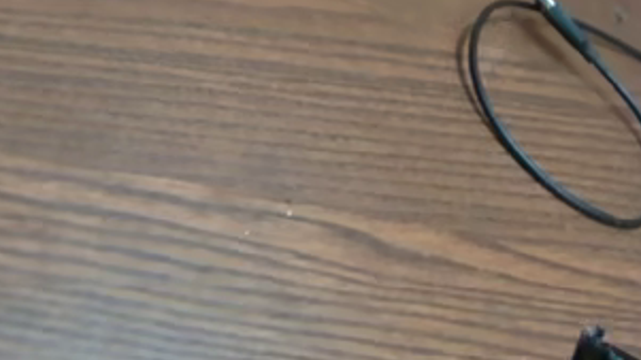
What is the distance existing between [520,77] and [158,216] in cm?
22.3

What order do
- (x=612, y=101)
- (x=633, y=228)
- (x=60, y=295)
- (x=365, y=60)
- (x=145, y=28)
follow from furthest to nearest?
(x=612, y=101) → (x=633, y=228) → (x=365, y=60) → (x=145, y=28) → (x=60, y=295)

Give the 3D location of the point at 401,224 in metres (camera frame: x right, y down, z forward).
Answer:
(0.029, 0.016, 0.264)

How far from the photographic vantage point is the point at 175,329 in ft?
0.65

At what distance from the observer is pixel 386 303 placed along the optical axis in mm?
240

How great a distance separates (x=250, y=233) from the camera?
0.23 meters

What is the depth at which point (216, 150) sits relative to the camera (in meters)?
0.24

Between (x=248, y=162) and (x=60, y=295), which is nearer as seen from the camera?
(x=60, y=295)

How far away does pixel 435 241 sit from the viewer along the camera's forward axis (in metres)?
0.27

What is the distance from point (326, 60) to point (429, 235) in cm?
8.7

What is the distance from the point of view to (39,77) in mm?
224

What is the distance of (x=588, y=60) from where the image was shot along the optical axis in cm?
39.2

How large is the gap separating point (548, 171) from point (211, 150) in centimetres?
16.6

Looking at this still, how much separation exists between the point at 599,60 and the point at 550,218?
0.418 ft

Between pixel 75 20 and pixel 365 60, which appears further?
pixel 365 60

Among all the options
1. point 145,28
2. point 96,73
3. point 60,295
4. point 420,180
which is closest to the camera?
point 60,295

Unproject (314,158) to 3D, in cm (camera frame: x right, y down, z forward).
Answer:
(-0.3, -0.8, 26.3)

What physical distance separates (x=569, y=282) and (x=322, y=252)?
0.11 meters

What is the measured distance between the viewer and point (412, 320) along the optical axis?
241 mm

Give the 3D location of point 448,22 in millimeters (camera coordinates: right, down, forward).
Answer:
(65, -82, 365)

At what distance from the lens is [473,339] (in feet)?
0.82

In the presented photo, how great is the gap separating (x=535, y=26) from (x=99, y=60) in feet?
0.86

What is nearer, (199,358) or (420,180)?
(199,358)
